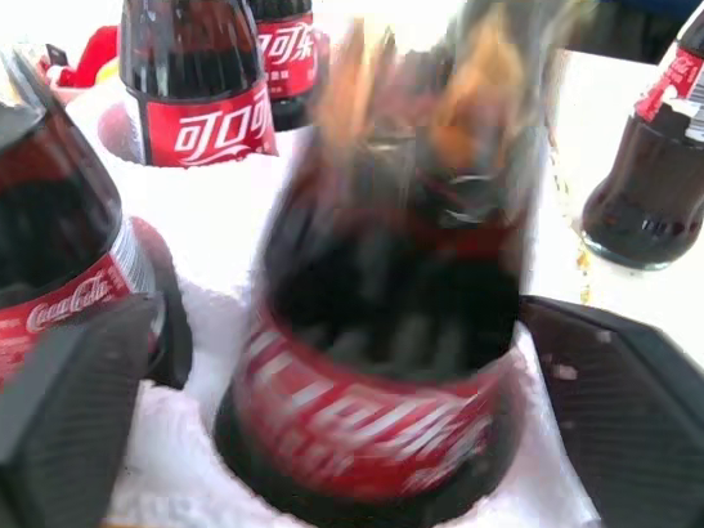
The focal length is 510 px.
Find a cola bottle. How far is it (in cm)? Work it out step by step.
Position in the image: (193, 76)
Opposite edges: (119, 72), (257, 50)
Size in pixels = sqrt((257 - 119)^2 + (72 - 50)^2) = 140 px
True size ≈ 4.6 cm
Depth = focal length * true size / size in pixels = 510 * 4.6 / 140 = 16.8 cm
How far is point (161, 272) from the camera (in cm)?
13.3
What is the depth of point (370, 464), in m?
0.087
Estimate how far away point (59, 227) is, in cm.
10.1
